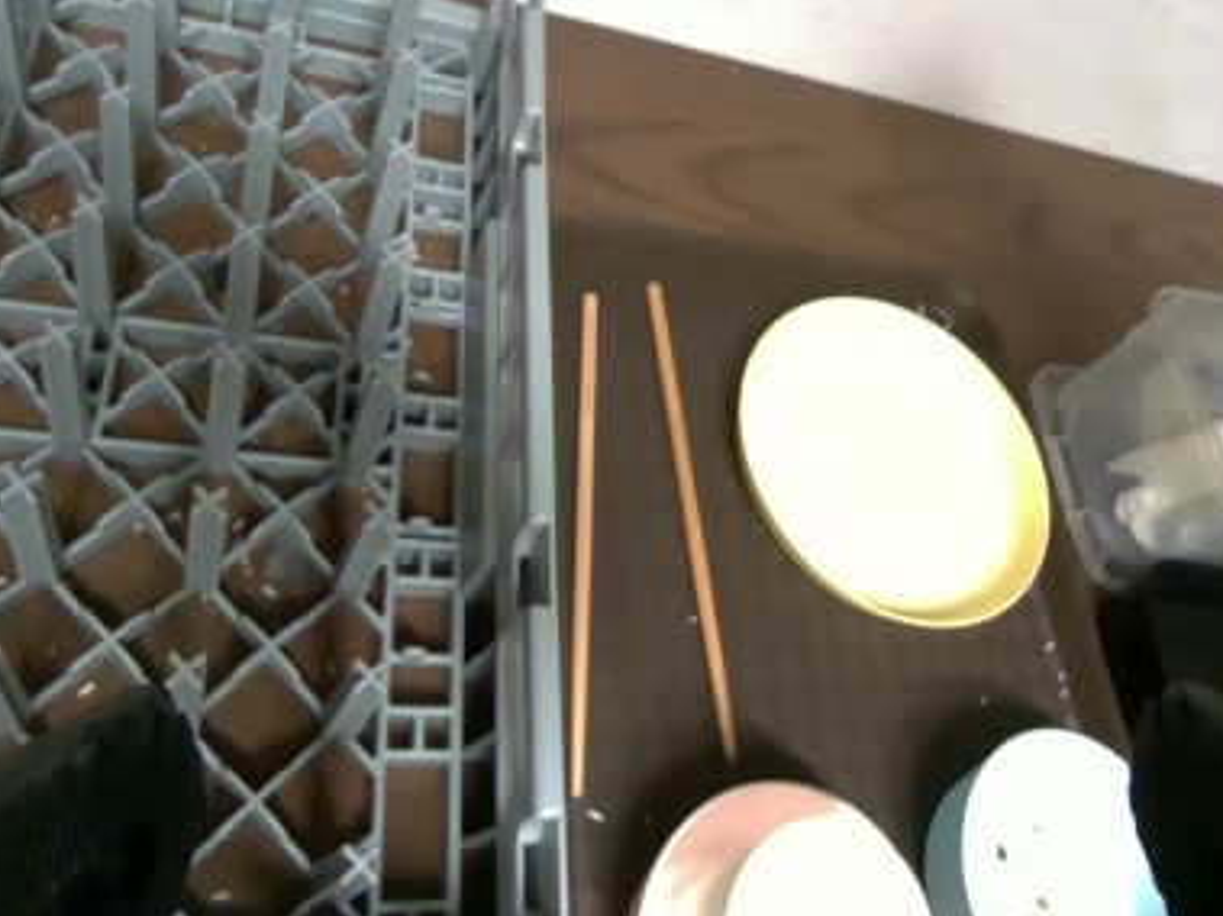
Depth estimate for the chopstick near (656, 301), please. (in millimeters) Format: JSON Answer: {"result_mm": 547}
Planning a pinch grasp on the yellow plate near (885, 437): how wide is it? (in millimeters) Format: JSON Answer: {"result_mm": 185}
What's the z-distance of the yellow plate near (885, 437) from the camera? (in millimeters) Format: JSON Answer: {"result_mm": 562}
